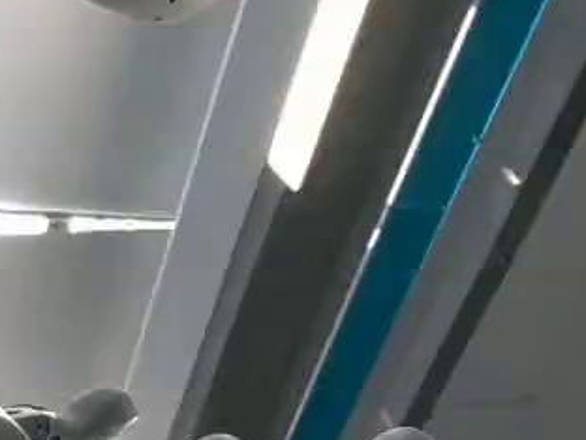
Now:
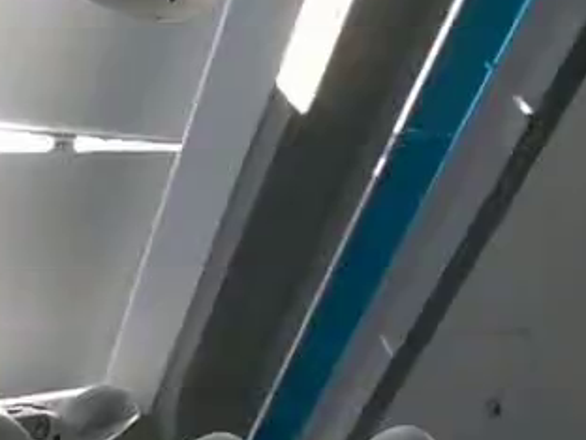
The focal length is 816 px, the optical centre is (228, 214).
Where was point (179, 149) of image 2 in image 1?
[173, 226]
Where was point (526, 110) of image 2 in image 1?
[515, 180]
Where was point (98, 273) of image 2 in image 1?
[94, 353]
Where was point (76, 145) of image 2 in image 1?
[69, 226]
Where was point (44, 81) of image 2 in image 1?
[38, 160]
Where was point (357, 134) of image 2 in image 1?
[349, 212]
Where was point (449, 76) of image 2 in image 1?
[438, 150]
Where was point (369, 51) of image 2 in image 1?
[358, 126]
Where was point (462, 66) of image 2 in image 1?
[451, 141]
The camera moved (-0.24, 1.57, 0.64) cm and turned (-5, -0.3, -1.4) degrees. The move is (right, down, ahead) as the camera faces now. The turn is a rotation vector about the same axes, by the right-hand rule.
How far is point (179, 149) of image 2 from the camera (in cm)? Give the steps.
Match in image 1: (173, 226)
Lens distortion: small
With the camera's turn undone = (173, 226) rotated by (5, 0.3, 1.4) degrees = (178, 153)
Shift in y = 153 − 149 = 4 px, too small to triangulate
Estimated depth ≈ 325.7 cm
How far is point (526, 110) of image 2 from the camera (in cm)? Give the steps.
Match in image 1: (515, 180)
Lens distortion: small
With the camera's turn undone = (515, 180) rotated by (5, 0.3, 1.4) degrees = (524, 115)
Shift in y = 115 − 110 = 5 px, too small to triangulate
Estimated depth ≈ 192.9 cm
